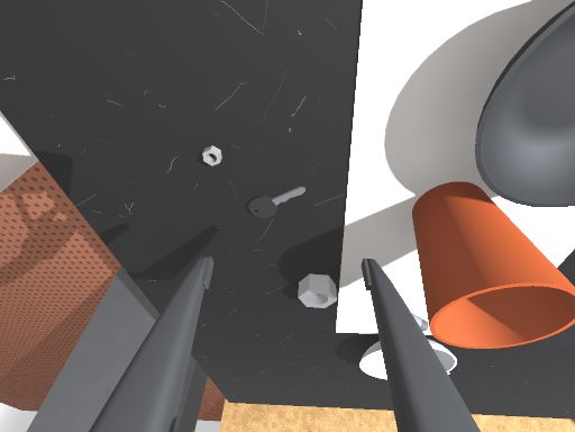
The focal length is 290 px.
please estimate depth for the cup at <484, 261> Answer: 6.8 inches
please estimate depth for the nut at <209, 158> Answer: 9.2 inches
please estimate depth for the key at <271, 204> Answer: 10.4 inches
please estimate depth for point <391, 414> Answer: 27.5 inches
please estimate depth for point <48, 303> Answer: 75.4 inches
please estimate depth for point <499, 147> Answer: 7.8 inches
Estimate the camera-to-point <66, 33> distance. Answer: 7.1 inches
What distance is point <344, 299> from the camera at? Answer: 14.6 inches
